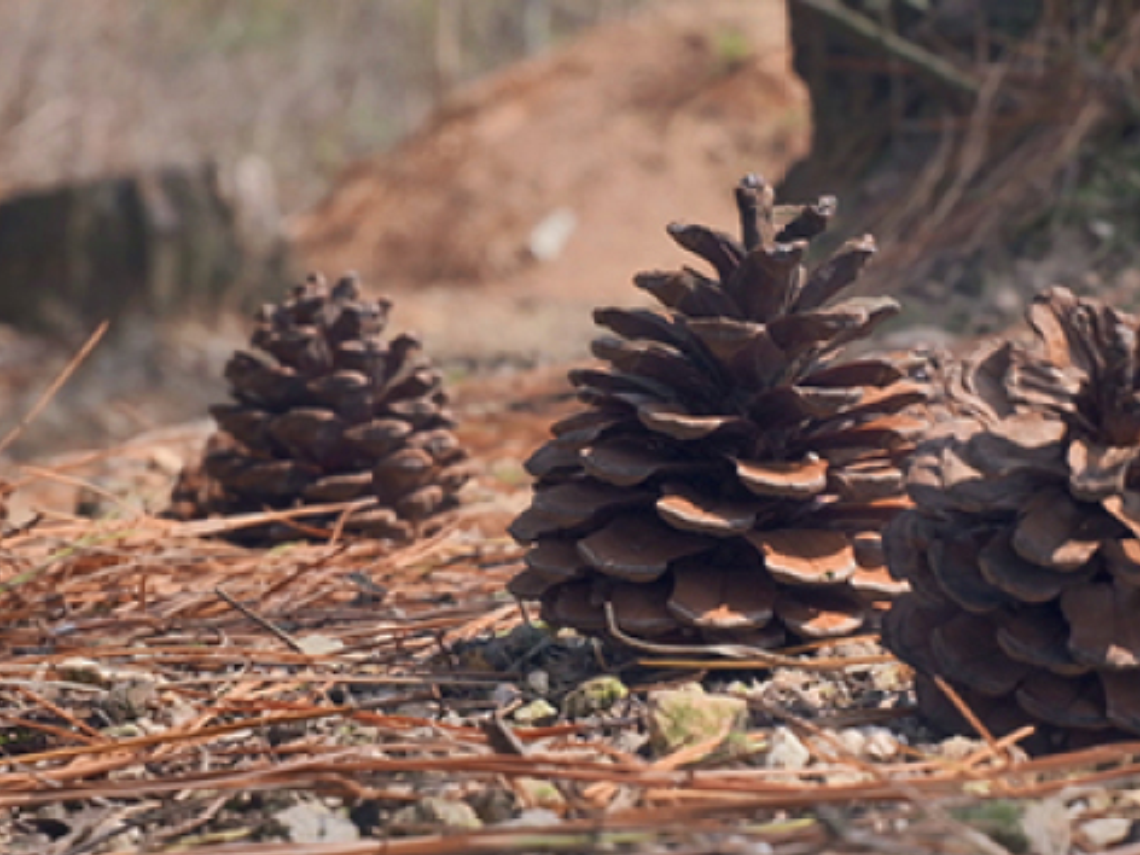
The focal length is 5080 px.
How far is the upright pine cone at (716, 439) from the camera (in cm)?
138.5
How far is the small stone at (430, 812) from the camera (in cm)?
128.7
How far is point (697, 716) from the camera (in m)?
1.32
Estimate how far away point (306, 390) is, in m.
1.57
